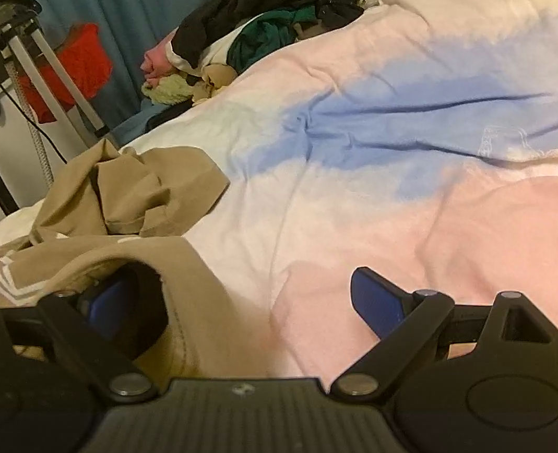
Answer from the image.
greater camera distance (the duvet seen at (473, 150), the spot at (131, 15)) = the spot at (131, 15)
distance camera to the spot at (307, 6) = 104.1cm
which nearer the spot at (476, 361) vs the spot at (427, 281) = the spot at (476, 361)
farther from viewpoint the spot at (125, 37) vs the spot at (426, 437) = the spot at (125, 37)
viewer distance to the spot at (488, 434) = 4.7cm
